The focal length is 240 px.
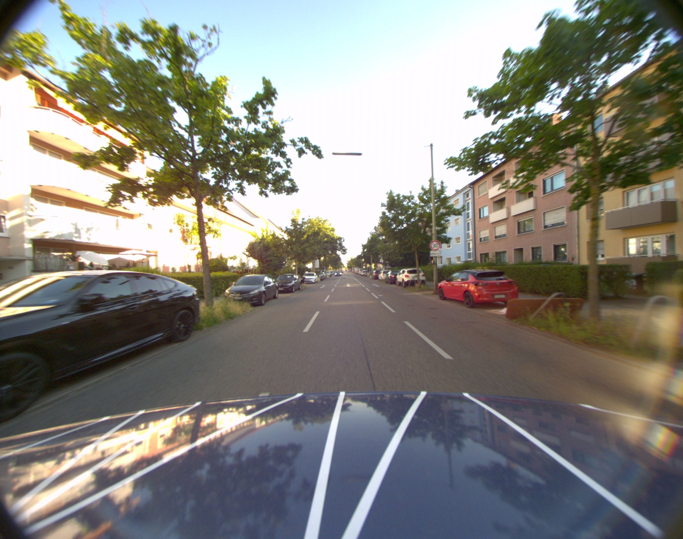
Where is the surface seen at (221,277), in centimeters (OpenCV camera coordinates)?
(-852, 34, 1678)

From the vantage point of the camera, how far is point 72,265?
14359 mm

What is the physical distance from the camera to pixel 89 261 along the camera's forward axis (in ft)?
44.3

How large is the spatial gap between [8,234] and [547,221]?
34.3 metres

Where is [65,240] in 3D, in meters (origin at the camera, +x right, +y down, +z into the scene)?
(-14.59, -1.67, 12.61)

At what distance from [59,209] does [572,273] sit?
85.6ft

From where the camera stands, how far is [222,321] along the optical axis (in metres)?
8.01

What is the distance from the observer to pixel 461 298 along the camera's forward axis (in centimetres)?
971

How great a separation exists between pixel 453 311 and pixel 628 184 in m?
5.71

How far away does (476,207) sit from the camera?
29917mm

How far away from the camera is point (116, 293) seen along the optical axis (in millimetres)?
4582

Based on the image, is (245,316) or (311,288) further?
(311,288)

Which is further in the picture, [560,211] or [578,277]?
[560,211]

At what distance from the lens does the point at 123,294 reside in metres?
4.40

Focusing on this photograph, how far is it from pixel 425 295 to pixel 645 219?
460 inches

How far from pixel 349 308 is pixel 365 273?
182ft

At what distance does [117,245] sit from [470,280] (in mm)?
20965

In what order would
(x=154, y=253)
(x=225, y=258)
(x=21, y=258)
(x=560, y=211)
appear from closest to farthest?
1. (x=21, y=258)
2. (x=560, y=211)
3. (x=154, y=253)
4. (x=225, y=258)

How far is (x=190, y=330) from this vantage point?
5.99 metres

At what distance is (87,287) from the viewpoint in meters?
3.93

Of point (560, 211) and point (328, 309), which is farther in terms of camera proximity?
point (560, 211)

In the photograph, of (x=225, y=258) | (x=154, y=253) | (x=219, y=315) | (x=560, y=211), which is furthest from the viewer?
(x=225, y=258)

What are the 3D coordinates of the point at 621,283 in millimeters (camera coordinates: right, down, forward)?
(10568, 408, 9109)
